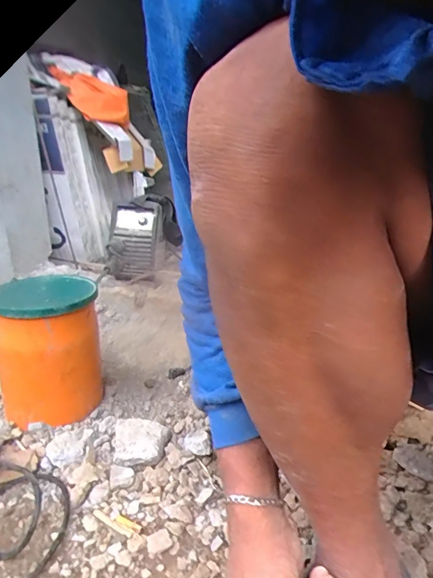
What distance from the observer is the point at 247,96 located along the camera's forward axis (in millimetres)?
168

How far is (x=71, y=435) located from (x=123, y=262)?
61.2 cm

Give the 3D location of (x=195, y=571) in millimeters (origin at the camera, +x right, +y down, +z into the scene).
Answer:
(-23, 308, 445)

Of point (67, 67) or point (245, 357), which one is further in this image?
point (67, 67)

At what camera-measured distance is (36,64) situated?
4.897 feet

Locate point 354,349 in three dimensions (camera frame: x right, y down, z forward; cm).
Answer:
(7.2, 3.2, 21.1)

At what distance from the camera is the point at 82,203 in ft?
5.052

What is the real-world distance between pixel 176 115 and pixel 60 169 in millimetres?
1377

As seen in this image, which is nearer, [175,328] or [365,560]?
[365,560]

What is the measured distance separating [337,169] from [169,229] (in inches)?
50.66

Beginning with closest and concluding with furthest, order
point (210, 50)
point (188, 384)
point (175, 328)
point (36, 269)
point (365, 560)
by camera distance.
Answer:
point (210, 50) < point (365, 560) < point (188, 384) < point (175, 328) < point (36, 269)

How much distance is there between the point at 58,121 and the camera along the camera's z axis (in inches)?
55.37

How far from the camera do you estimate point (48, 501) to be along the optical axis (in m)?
0.540

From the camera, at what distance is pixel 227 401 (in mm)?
351

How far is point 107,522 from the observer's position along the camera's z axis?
1.655 ft

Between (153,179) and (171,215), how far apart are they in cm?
39.6

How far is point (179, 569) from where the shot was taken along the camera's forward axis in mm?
450

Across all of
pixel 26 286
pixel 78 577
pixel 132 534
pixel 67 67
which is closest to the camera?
pixel 78 577

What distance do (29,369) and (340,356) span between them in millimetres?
586

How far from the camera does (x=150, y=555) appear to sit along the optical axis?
0.464 metres

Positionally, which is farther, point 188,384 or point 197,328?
point 188,384

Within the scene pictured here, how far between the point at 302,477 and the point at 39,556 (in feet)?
1.212

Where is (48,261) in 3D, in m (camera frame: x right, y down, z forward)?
(-0.590, -0.098, 1.430)
